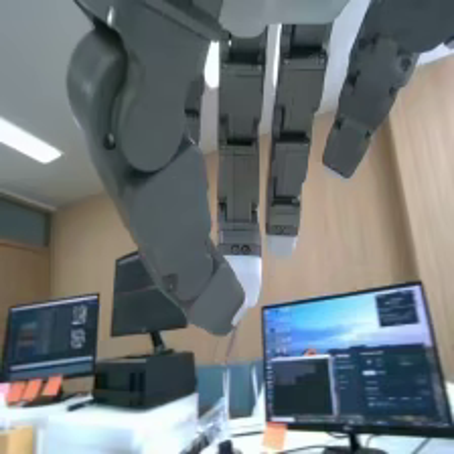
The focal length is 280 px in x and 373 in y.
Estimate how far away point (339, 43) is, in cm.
260.8
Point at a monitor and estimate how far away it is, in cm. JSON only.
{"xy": [367, 361], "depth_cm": 86.3}
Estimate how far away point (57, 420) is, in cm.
110.9
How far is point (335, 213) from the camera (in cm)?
265.1
